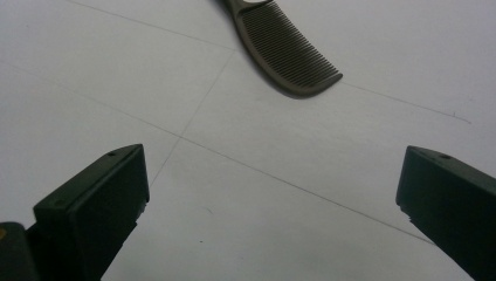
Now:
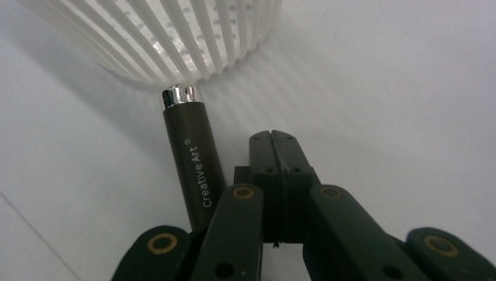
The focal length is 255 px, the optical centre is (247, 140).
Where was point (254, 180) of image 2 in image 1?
on the gripper
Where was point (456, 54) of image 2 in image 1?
out of view
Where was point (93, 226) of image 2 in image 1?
[158, 11]
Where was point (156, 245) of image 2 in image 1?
on the gripper
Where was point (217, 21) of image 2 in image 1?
out of view
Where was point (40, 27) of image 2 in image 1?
out of view
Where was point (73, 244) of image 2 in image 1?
[150, 19]
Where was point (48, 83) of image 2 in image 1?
out of view
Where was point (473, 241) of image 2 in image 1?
out of view
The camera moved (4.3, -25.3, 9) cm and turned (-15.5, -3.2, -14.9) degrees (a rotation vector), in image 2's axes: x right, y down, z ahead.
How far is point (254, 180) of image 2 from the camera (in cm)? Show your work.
Match in image 1: it moves with the camera, so can't triangulate
Depth ≈ 7.5 cm
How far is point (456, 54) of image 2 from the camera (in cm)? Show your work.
Match in image 1: out of view, so can't triangulate
Depth ≈ 12.5 cm
